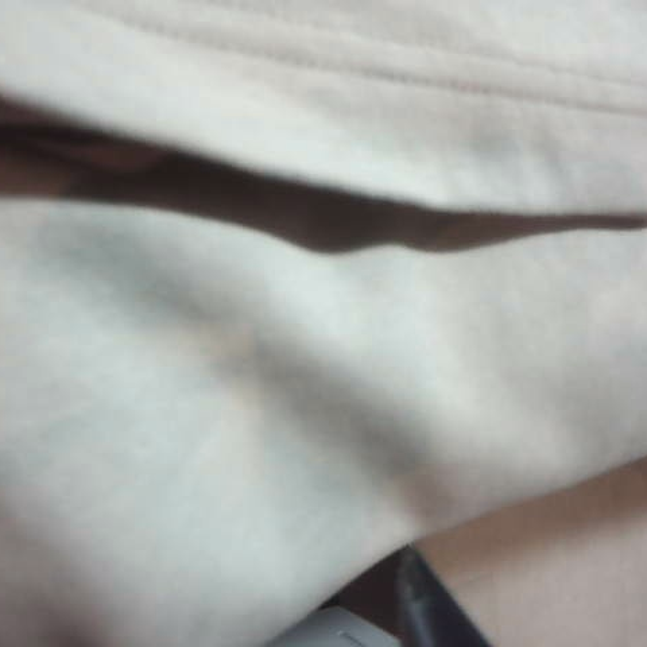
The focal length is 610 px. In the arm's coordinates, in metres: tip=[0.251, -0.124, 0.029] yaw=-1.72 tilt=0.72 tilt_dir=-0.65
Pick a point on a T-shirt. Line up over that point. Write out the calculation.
T-shirt: pixel (258, 379)
Spot straight below the gripper: (237, 570)
Offset right in the image ~ 0.000 m
Offset up in the image ~ 0.029 m
Image right, in the arm's axes = (cos(yaw), sin(yaw)) = (cos(-1.72), sin(-1.72)) = (-0.149, -0.989)
Image up, in the arm's axes = (-sin(yaw), cos(yaw)) = (0.989, -0.149)
Move = offset right * image right + offset up * image up = 0.000 * (-0.149, -0.989) + 0.029 * (0.989, -0.149) = (0.029, -0.004) m
Goal = tip + move = (0.251, -0.124) + (0.029, -0.004) = (0.280, -0.128) m
Distance to move = sqrt(0.029**2 + (-0.004)**2) = 0.029 m
Lined up already (within 0.02 m)? 0.029 >= 0.02, so no
